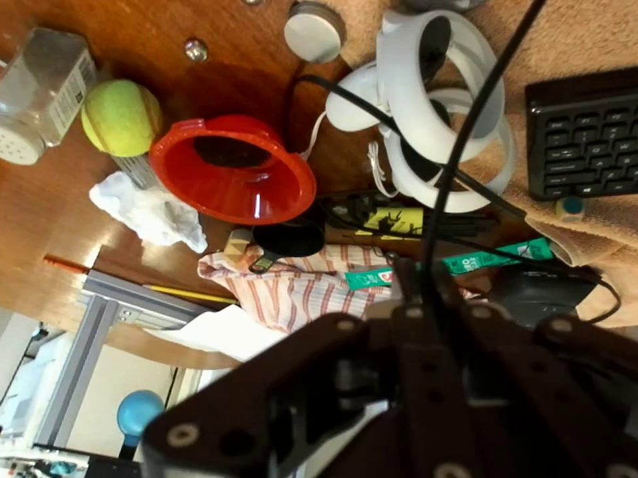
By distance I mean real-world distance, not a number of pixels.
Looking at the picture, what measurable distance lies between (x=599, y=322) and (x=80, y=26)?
27.34 inches

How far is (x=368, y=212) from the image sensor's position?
51.4 cm

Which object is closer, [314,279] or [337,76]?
[337,76]

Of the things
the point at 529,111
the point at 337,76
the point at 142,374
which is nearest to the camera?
the point at 529,111

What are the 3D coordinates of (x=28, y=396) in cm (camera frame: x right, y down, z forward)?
(-191.4, 104.0, 326.3)

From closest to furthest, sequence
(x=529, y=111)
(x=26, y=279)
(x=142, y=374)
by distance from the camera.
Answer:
(x=529, y=111), (x=26, y=279), (x=142, y=374)

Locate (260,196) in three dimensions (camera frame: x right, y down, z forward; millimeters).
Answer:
(-58, -43, 489)

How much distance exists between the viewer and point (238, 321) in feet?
2.675

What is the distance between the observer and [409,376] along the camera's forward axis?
0.094 metres

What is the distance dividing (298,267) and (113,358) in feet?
9.170

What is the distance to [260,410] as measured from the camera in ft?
0.300

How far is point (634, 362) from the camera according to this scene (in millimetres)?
104

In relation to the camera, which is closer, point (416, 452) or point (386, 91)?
point (416, 452)

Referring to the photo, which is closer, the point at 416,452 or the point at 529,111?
the point at 416,452

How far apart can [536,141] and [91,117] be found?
35.3 cm

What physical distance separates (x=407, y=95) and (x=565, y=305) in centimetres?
38.3

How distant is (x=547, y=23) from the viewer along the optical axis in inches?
12.18

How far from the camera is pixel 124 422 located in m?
0.735

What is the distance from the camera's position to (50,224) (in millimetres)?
674

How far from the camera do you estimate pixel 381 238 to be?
1.875ft

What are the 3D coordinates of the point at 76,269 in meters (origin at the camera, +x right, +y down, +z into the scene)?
(-0.395, 0.051, 0.805)

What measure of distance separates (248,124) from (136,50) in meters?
0.104

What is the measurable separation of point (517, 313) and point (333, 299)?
0.230 metres
